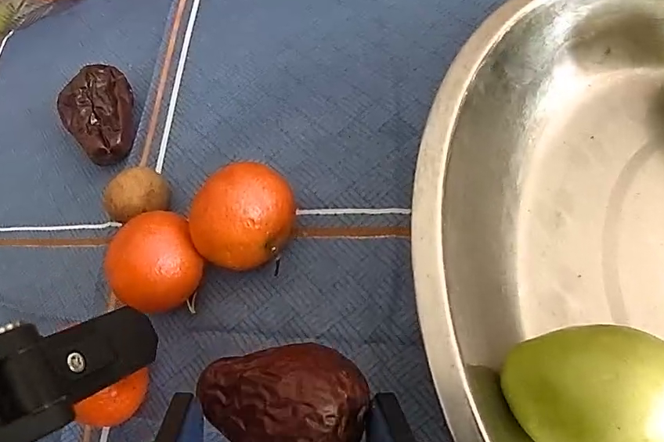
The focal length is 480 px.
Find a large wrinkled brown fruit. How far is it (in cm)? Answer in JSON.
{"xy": [286, 407], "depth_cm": 10.6}
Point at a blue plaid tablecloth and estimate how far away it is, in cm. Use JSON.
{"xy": [330, 4], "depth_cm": 19.1}
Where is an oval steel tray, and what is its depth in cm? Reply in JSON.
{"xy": [446, 185], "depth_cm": 12.1}
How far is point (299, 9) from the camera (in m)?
0.197
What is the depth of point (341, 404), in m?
0.107
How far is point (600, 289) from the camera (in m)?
0.124
